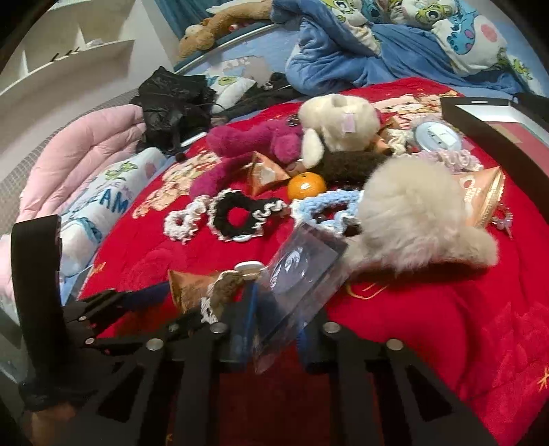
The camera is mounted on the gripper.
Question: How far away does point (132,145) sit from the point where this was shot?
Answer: About 34.2 inches.

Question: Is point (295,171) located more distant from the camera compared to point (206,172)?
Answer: Nope.

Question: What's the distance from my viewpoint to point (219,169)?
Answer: About 11.4 inches.

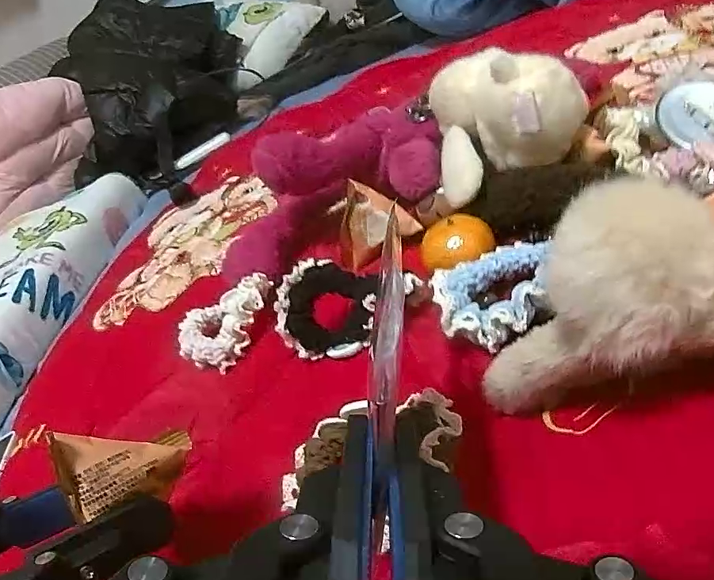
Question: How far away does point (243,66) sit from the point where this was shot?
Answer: About 43.9 inches.

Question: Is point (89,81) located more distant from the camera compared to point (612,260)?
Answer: Yep.

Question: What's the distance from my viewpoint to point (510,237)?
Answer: About 9.6 inches.

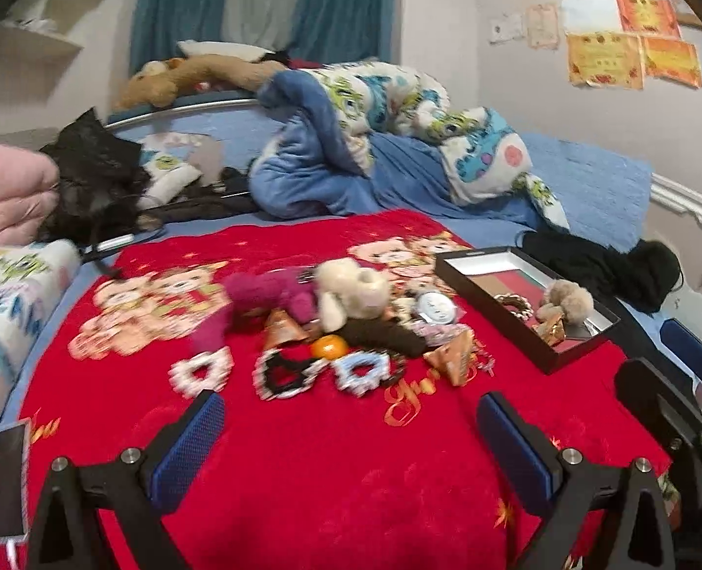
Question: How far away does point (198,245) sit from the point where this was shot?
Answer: About 26.5 inches.

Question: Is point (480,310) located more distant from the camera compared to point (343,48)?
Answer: Nope.

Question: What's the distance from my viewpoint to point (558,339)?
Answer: About 13.7 inches.

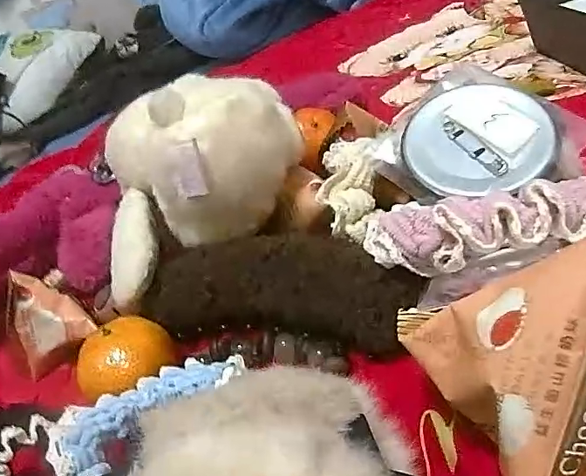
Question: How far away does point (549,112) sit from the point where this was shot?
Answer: About 6.7 inches.

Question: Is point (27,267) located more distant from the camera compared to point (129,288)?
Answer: Yep.

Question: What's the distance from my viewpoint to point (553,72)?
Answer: About 10.8 inches.

